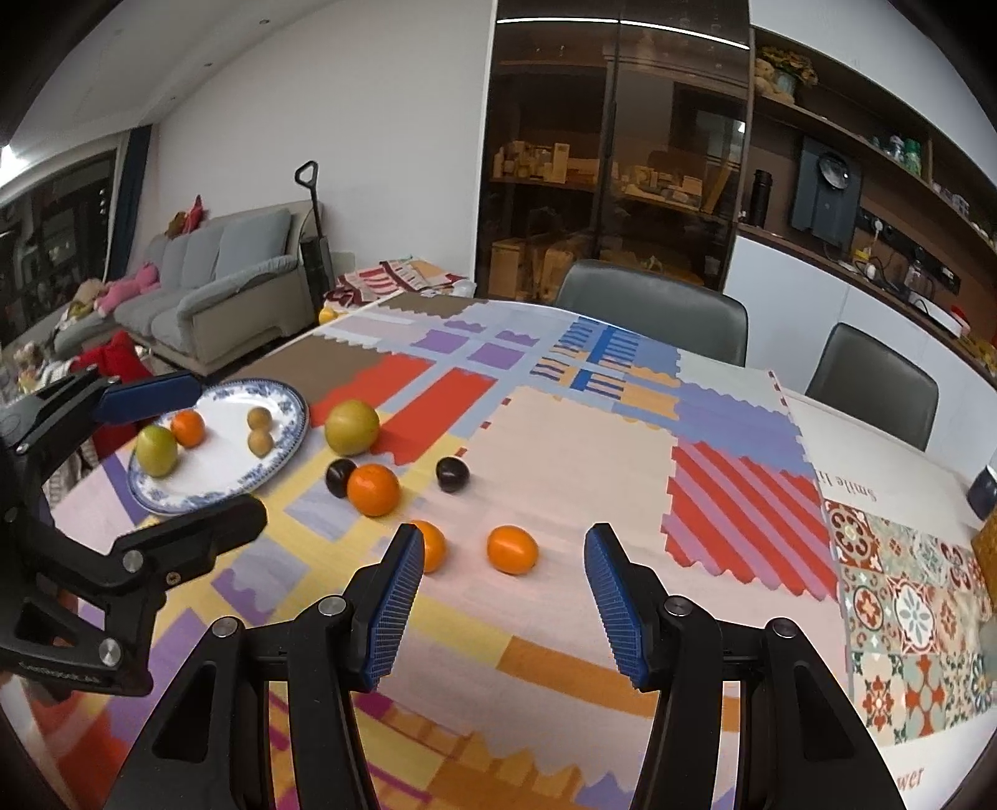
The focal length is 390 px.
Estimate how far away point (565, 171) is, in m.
1.058
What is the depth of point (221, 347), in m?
1.509
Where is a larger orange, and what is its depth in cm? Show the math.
Position in the image: (372, 488)
Edge pixels: (373, 463), (373, 516)
Size in pixels = 516 - 463 = 53 px
Physical size ≈ 3.8 cm
Depth = focal length × physical size / size in pixels = 390 × 3.8 / 53 = 28.0 cm
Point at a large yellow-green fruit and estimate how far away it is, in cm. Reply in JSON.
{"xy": [351, 423], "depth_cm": 30.1}
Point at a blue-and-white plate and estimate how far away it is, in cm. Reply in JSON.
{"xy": [219, 468], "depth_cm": 28.3}
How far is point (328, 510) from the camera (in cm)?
27.1
